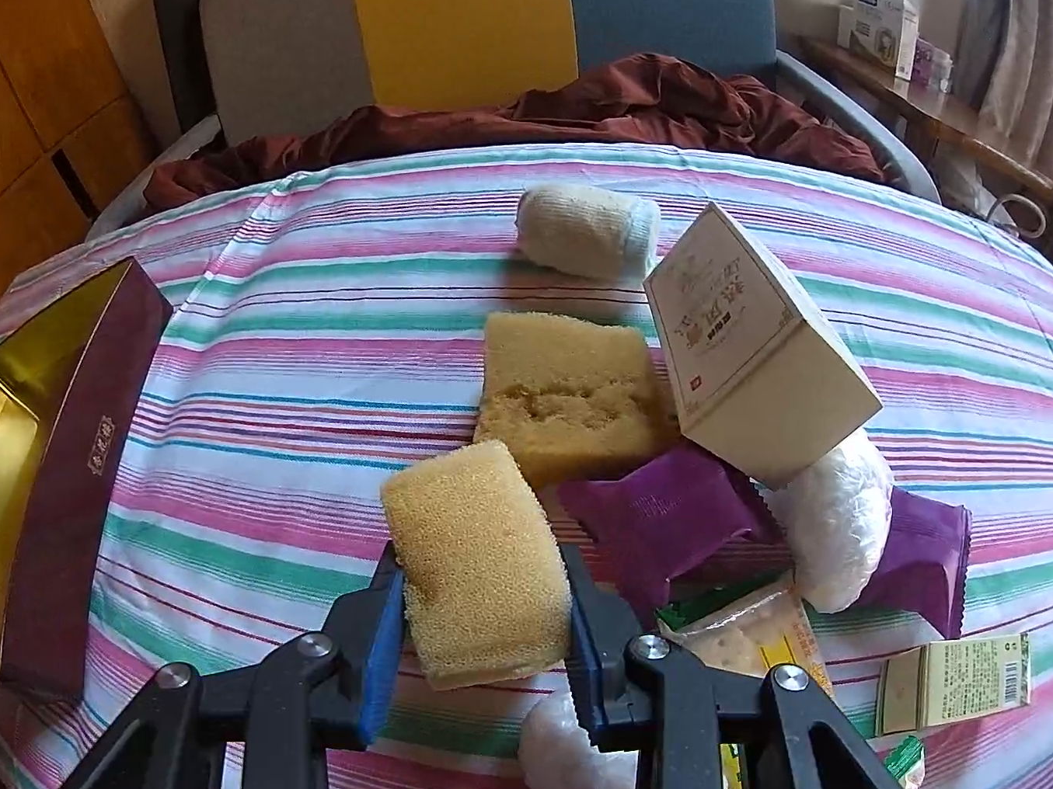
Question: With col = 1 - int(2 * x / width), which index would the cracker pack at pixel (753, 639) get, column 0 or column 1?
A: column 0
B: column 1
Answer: A

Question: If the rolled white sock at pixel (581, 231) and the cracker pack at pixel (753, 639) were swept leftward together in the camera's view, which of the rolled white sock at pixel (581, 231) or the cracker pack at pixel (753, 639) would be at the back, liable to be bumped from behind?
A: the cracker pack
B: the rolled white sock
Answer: A

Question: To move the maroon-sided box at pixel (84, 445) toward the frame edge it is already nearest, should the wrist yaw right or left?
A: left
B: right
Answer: B

